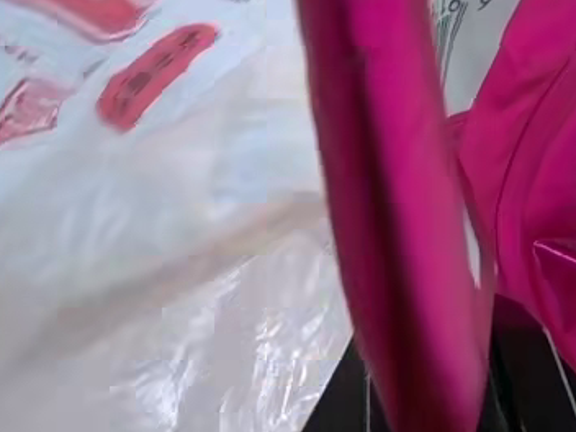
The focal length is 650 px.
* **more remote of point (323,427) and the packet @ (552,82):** packet @ (552,82)
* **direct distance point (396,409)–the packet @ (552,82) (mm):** 76
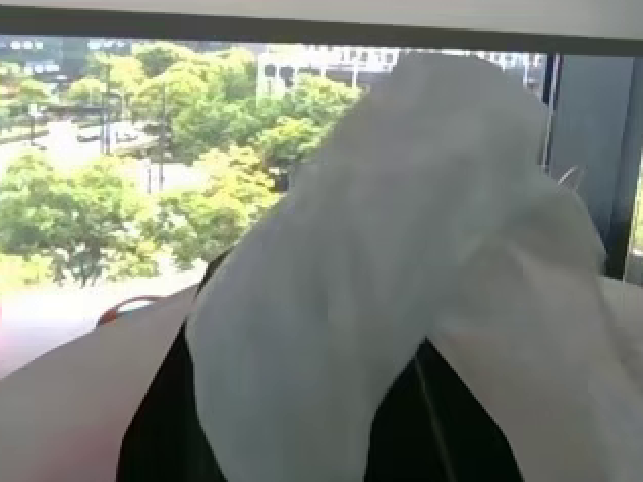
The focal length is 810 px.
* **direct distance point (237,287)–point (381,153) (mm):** 20
